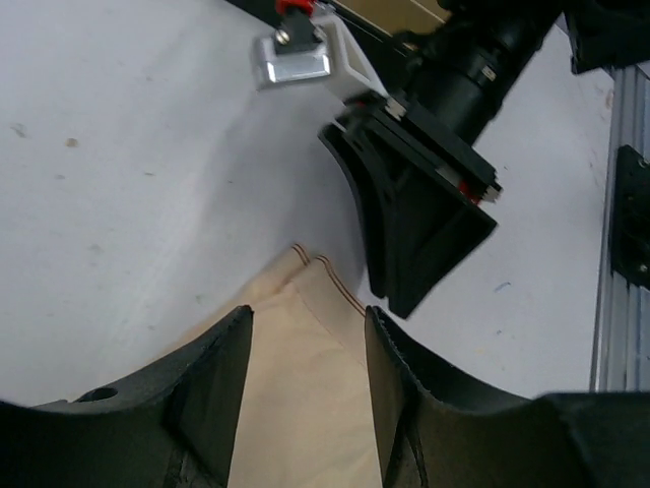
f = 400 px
The gripper tips — how far from the beige garment at 306,429?
=> 14.8 centimetres
